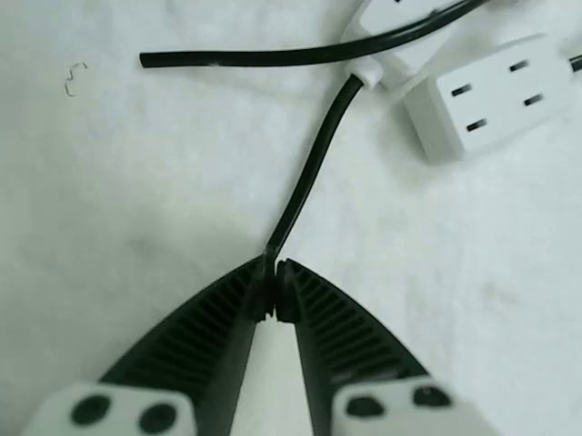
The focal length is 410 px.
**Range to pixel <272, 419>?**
Pixel <272, 419> lies at roughly 0.137 metres from the camera.

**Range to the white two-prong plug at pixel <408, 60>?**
The white two-prong plug at pixel <408, 60> lies at roughly 0.131 metres from the camera.

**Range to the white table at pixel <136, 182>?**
The white table at pixel <136, 182> lies at roughly 0.137 metres from the camera.

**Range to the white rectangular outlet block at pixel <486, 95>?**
The white rectangular outlet block at pixel <486, 95> lies at roughly 0.128 metres from the camera.

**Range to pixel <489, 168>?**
Pixel <489, 168> lies at roughly 0.147 metres from the camera.

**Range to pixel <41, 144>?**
Pixel <41, 144> lies at roughly 0.135 metres from the camera.

